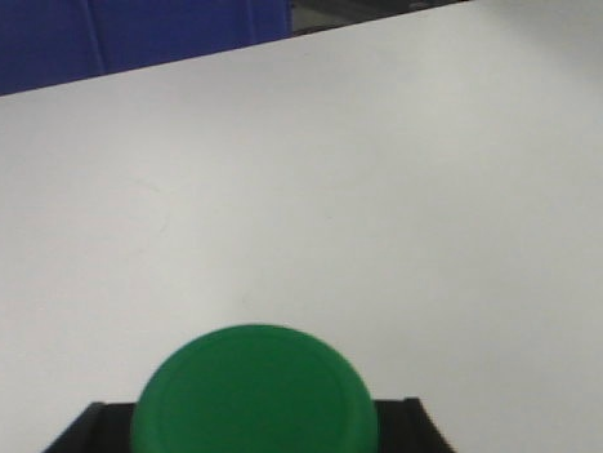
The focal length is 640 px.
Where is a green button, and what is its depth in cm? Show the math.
Location: (254, 431)
Edge pixels: (132, 436), (376, 436)
Size in pixels = 376 - 132 = 244 px
Actual size ≈ 3.6 cm
Distance from the camera = focal length × actual size / size in pixels = 640 × 3.6 / 244 = 9.4 cm
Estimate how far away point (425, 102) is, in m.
0.312
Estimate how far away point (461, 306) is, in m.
0.213
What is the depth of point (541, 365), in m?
0.193
